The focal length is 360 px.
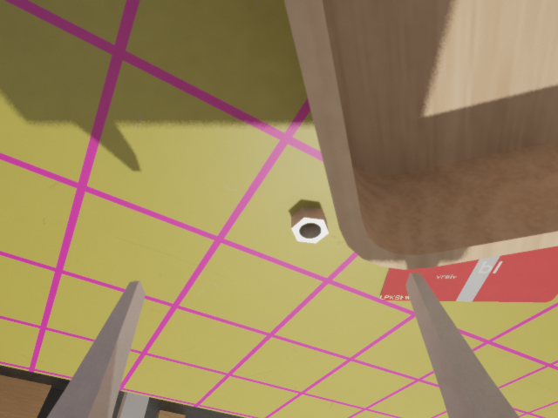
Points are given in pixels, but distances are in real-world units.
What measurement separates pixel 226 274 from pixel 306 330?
0.06m

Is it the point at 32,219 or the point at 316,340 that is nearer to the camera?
the point at 32,219

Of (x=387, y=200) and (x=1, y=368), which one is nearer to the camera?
(x=387, y=200)

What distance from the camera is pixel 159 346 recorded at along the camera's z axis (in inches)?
8.31

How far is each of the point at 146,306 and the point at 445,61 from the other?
169 mm

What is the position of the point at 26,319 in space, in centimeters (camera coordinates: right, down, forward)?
(-13.4, 5.9, 19.3)

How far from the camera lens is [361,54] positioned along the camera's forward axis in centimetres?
10.1

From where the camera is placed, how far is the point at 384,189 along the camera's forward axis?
12.2 centimetres

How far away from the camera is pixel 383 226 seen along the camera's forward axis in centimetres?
10.6

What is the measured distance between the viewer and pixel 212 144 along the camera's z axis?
0.405ft

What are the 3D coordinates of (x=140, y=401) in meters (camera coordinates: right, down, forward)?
(-0.554, 0.770, 1.452)

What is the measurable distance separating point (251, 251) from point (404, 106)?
0.09 meters

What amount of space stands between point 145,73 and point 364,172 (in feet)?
0.25

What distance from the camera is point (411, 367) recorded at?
0.746ft

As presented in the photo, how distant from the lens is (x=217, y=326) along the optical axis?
0.20 m

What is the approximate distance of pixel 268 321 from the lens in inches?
7.65

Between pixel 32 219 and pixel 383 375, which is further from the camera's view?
pixel 383 375
